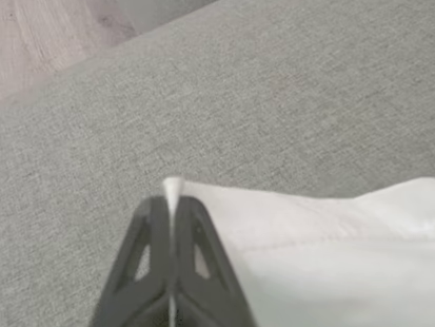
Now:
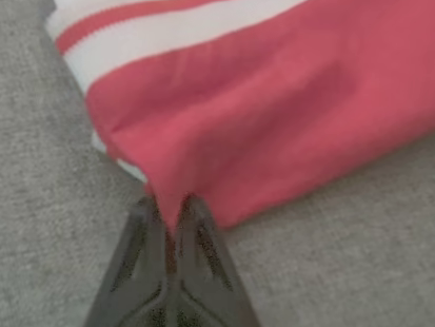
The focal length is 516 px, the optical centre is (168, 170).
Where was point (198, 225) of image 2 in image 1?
on the gripper
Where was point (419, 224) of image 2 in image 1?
out of view
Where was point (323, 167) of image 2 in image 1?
out of view
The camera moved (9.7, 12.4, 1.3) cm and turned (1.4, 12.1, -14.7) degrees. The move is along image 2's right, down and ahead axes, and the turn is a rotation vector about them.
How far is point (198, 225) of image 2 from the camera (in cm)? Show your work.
In image 1: it moves with the camera, so can't triangulate
Estimated depth: about 9.2 cm
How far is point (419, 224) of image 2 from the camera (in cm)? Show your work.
In image 1: out of view, so can't triangulate
Estimated depth: about 11.3 cm
